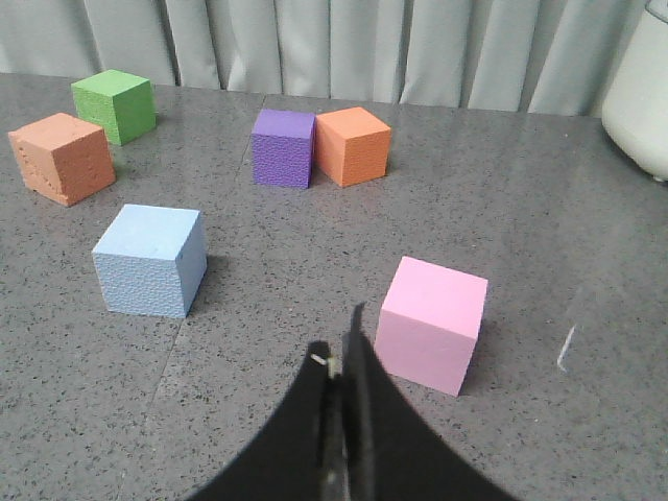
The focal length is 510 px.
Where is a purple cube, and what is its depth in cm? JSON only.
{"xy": [282, 138], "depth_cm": 51.9}
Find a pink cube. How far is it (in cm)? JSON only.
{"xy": [432, 307], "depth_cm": 33.5}
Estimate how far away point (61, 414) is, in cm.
32.4
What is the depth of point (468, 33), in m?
0.70
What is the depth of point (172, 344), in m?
0.38
